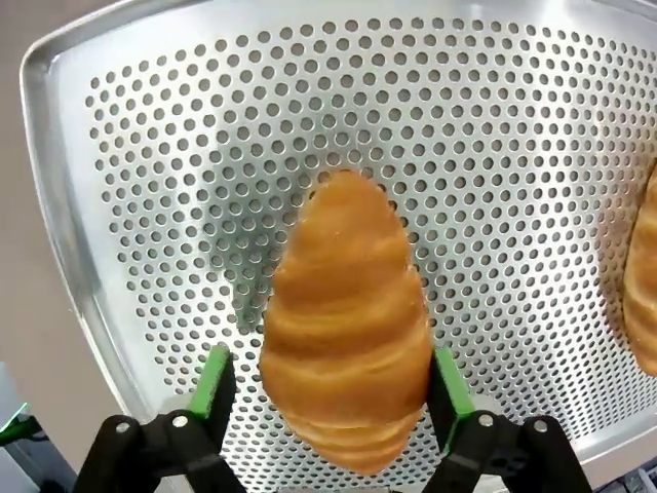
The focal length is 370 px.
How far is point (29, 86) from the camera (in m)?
0.111
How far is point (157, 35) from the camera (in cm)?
11.5
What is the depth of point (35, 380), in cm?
18.1
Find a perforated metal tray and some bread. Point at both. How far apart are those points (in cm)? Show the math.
Perforated metal tray: at (186, 122), depth ≈ 12.9 cm
Bread: at (345, 356), depth ≈ 12.0 cm
Gap in the image plane ≈ 10.3 cm
Depth gap = 12.9 - 12.0 = 0.9 cm
Total distance = √(gap in the image plane² + depth gap²) = √(10.3² + 0.9²) = 10.3 cm
